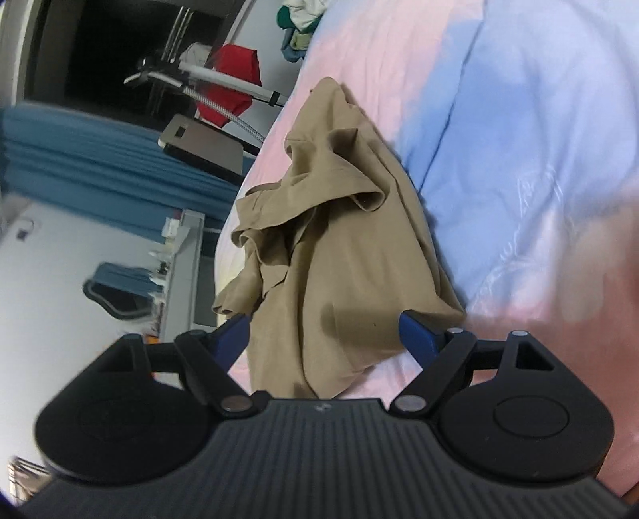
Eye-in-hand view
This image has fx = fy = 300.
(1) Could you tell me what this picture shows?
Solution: A black gripper is positioned over a crumpled tan cloth on a bed with pastel bedding, with blue curtains and furniture in the background of the room.
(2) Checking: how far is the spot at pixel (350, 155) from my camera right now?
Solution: Close to 0.24 m.
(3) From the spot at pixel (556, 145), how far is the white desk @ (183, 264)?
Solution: Around 1.65 m.
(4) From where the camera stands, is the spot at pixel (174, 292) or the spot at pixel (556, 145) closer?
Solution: The spot at pixel (556, 145).
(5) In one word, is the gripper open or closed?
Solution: Open
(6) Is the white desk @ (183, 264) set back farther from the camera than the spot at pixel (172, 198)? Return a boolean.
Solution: False
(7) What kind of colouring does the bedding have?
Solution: Blended pastel pink and blue patches
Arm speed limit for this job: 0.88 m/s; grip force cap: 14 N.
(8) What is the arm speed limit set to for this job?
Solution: The arm speed limit is 0.88 m/s.
